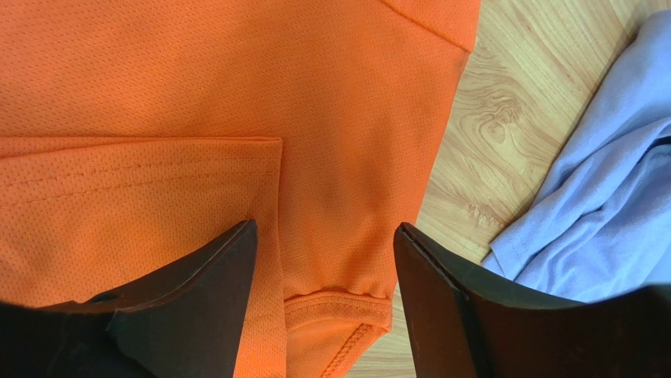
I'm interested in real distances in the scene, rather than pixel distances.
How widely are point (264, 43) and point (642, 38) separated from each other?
0.247 metres

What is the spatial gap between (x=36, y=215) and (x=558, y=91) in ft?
0.890

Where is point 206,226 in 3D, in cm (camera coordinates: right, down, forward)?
(-5.1, 1.5, 14.0)

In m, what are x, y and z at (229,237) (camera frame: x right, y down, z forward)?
(-0.037, 0.017, 0.123)

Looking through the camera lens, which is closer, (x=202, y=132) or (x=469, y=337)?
(x=469, y=337)

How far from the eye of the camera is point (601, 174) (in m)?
0.233

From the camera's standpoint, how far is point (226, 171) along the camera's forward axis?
139 millimetres

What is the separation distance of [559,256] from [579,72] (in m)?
0.122

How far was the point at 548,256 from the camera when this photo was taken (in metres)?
0.244

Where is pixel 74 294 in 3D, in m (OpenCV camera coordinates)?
(-0.092, 0.037, 0.122)

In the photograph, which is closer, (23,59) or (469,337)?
(469,337)

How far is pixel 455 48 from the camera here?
0.556 ft

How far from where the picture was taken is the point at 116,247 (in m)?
0.126

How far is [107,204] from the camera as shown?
0.121 meters

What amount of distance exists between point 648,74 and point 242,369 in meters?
0.289

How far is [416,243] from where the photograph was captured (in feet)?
0.382

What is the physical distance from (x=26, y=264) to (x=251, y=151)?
0.084 metres

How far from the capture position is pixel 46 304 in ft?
0.389

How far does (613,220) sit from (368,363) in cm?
19.2

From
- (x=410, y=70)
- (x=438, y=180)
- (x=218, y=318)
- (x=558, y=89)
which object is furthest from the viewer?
(x=558, y=89)

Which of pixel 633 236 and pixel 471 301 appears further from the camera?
pixel 633 236

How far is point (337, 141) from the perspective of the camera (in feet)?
0.521

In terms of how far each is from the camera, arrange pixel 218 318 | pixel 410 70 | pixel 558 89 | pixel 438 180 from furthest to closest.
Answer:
1. pixel 558 89
2. pixel 438 180
3. pixel 410 70
4. pixel 218 318
